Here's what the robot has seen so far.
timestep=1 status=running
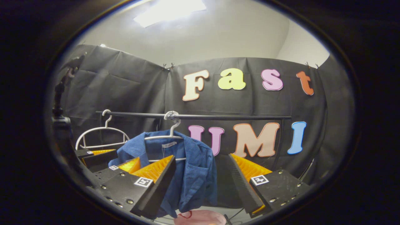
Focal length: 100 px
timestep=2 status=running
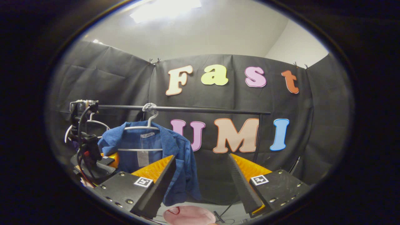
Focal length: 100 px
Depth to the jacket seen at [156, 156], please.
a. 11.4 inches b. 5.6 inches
a. 11.4 inches
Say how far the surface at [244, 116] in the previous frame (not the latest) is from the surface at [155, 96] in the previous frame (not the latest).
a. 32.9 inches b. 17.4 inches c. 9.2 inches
a. 32.9 inches
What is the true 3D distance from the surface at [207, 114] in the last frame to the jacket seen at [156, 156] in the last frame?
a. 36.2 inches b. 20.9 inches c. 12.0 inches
b. 20.9 inches
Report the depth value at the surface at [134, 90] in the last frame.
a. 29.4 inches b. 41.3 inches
a. 29.4 inches
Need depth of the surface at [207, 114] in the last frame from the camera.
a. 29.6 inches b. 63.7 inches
a. 29.6 inches
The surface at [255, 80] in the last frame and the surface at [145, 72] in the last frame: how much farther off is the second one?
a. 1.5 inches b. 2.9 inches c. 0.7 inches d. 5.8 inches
d. 5.8 inches
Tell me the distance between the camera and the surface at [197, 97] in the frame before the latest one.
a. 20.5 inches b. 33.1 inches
b. 33.1 inches
